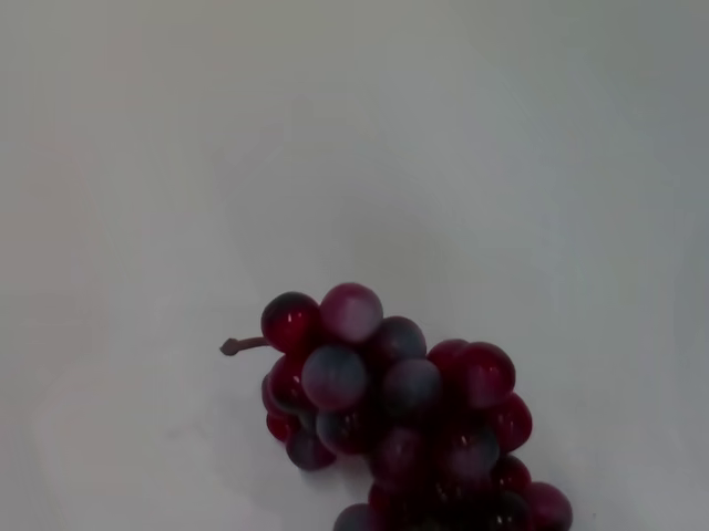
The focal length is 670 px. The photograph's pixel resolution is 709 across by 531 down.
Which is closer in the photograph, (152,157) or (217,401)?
(217,401)

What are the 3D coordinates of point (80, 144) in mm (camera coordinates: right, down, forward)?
(-128, -60, 326)

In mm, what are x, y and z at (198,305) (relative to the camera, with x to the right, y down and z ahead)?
(-61, 15, 278)

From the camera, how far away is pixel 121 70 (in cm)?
34.3

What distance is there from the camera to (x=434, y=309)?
0.862 ft

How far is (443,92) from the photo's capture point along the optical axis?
0.308m

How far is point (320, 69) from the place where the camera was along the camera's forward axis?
0.325 metres

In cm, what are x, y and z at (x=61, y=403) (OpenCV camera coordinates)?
(-11.2, 5.3, 26.8)

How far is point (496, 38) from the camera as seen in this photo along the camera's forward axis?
317 millimetres

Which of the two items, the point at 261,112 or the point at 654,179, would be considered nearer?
the point at 654,179

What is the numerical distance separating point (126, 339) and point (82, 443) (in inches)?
1.69

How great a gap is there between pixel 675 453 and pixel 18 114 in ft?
1.071

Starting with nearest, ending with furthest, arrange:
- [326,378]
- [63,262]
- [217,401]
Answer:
[326,378] < [217,401] < [63,262]

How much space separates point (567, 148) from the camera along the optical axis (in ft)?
0.936

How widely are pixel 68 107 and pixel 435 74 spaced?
0.181 m

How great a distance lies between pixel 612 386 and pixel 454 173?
0.107m

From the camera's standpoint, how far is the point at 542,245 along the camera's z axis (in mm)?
268

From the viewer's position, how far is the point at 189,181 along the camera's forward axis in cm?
30.7

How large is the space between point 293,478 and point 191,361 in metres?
0.063

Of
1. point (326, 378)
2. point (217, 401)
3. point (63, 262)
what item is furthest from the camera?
point (63, 262)

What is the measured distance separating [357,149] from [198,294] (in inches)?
3.72

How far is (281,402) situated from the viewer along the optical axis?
0.644 ft

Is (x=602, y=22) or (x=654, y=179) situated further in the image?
(x=602, y=22)
